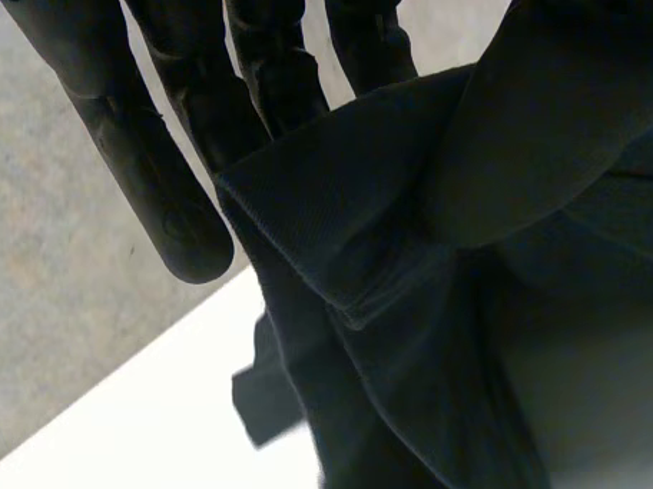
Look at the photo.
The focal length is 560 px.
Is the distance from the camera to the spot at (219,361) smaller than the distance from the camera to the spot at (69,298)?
yes

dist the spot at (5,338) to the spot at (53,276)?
8.3 centimetres

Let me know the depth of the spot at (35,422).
63.4 centimetres

